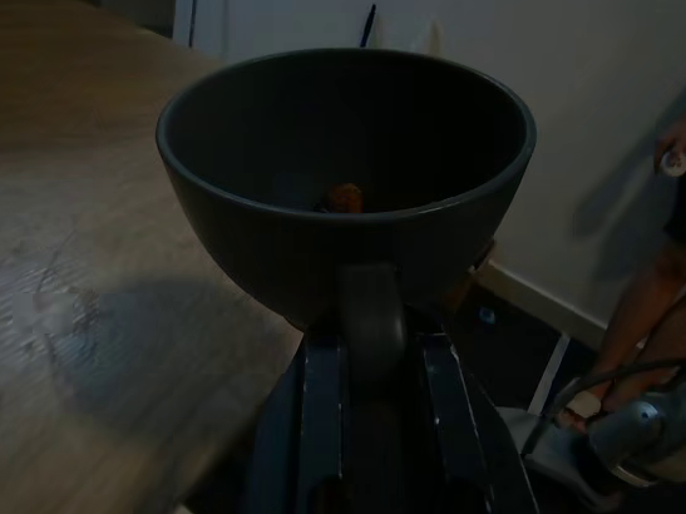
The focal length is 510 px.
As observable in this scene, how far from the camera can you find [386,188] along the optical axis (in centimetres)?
19.0

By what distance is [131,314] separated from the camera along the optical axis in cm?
24.2

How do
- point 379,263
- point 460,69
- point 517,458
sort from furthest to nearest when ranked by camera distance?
1. point 460,69
2. point 379,263
3. point 517,458

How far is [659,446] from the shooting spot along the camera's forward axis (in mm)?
324

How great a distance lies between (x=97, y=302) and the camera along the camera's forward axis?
9.54 inches

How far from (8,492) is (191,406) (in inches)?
2.64

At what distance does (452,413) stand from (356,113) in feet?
0.431

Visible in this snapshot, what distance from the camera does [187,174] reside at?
0.109m

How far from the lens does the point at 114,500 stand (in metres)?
0.165

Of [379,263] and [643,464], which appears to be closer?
[379,263]

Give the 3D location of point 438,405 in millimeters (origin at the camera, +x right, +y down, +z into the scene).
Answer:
(14, 21, 72)

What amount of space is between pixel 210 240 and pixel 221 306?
147 millimetres

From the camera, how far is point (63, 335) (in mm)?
219

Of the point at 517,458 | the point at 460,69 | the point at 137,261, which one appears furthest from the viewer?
the point at 137,261

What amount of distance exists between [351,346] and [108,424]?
0.141 m

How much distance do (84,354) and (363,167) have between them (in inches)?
5.52

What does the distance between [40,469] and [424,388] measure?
15.3 centimetres

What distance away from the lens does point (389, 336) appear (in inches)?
3.50

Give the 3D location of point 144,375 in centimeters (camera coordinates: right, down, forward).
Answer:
(-8.3, 5.0, 21.3)

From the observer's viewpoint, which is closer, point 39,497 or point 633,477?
point 39,497

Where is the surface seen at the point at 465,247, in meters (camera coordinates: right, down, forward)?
(0.027, -0.002, 0.114)

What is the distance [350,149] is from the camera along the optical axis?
0.188 m
